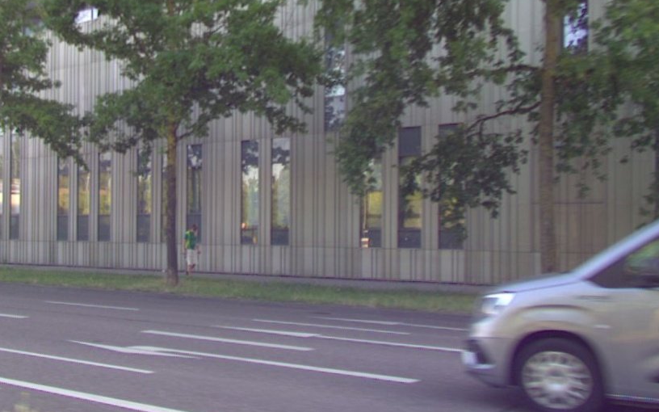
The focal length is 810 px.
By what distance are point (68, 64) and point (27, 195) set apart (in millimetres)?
6151

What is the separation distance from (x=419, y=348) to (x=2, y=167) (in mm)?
29501

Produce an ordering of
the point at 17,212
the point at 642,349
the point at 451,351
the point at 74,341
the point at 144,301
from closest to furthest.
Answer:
1. the point at 642,349
2. the point at 74,341
3. the point at 451,351
4. the point at 144,301
5. the point at 17,212

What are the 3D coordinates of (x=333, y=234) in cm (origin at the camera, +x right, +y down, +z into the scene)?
(6, 91, 2693)

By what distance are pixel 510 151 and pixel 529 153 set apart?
0.40m

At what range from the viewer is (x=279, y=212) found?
92.4 feet

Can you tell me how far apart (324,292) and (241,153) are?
8.39m

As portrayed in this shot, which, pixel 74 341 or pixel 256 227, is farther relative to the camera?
pixel 256 227

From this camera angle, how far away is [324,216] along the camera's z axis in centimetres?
2717

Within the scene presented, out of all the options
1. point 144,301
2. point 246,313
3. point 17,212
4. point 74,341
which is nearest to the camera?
point 74,341

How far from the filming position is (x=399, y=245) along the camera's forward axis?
2586cm

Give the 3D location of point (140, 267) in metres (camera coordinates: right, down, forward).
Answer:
(-7.48, 2.38, 31.22)

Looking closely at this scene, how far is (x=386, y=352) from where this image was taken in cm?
1098

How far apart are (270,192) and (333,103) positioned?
373 centimetres

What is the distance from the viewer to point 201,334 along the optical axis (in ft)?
40.1

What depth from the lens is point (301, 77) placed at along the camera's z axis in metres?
22.1

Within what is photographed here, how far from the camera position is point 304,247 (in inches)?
1084

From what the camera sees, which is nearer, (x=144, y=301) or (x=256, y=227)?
(x=144, y=301)

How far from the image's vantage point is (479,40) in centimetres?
1590

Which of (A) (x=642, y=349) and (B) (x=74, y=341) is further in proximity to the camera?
(B) (x=74, y=341)

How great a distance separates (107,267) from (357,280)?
37.6 feet

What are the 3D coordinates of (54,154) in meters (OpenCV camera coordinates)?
(-10.16, -1.88, 28.74)

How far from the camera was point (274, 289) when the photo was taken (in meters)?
22.8
